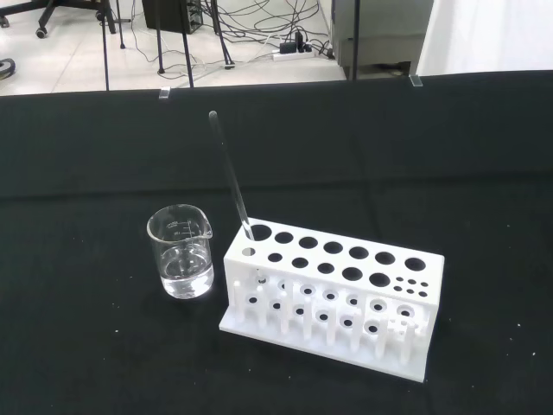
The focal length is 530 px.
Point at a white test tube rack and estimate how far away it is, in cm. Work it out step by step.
Pixel: (350, 300)
Edges: (227, 277), (435, 319)
Apparent size = sqrt((435 - 227)^2 + (319 - 277)^2) = 212 px
Physical size: about 22.7 cm
Depth = focal length * physical size / apparent size = 530 * 22.7 / 212 = 56.8 cm
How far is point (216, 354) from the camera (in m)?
0.585
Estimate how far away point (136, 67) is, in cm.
280.5
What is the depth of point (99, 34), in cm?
312.2
